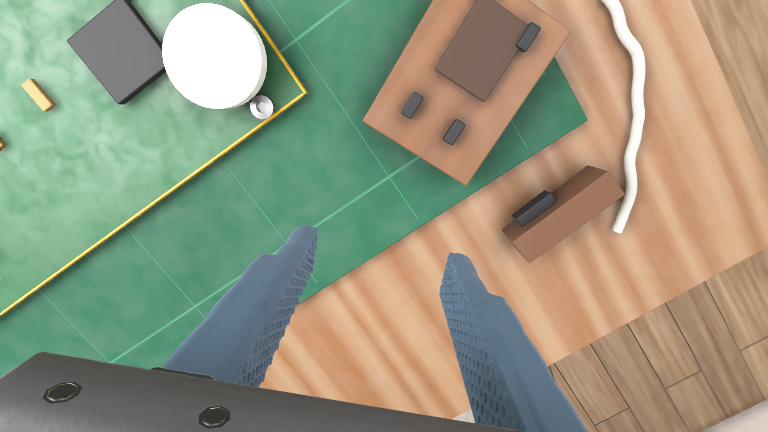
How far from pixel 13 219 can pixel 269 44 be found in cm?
38.3

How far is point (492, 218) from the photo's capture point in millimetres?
511

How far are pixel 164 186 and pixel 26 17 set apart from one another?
22.1 cm

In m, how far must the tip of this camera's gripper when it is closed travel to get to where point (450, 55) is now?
0.264

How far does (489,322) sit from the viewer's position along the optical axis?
138mm

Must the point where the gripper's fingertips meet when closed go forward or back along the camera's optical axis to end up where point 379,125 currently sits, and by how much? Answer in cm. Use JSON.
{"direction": "forward", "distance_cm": 20.8}

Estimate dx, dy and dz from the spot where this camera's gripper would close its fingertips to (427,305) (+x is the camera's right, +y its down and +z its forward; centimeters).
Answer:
(6.0, 9.7, 33.6)

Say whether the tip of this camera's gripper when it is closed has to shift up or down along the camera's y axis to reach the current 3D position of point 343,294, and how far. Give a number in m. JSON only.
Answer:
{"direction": "down", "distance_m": 0.081}

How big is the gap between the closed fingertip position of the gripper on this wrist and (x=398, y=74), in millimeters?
255

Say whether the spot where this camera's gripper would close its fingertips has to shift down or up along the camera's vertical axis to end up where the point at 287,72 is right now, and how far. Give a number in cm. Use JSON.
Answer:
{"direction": "up", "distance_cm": 18.2}

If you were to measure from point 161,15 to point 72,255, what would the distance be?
31.3cm

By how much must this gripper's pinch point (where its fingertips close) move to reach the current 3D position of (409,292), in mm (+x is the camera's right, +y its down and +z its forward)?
(36, 79, 331)

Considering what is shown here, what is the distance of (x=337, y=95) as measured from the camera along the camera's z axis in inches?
18.31

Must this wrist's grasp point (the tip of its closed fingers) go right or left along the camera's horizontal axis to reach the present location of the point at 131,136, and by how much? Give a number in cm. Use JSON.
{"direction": "left", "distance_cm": 29.0}

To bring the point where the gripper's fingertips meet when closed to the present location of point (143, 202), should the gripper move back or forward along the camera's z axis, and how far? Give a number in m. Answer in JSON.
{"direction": "forward", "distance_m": 0.281}

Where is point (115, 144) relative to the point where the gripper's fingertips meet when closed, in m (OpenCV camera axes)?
(-0.310, -0.106, 0.263)

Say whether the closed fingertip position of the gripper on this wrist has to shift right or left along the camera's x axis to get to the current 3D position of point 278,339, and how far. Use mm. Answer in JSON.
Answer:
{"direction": "left", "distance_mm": 34}

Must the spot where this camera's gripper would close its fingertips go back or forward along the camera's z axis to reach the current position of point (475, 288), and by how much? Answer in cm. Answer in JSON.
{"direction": "back", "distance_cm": 4.3}

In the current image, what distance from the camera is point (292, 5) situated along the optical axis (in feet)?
1.446

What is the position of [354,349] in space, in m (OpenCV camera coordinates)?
(-0.041, 0.185, 0.561)
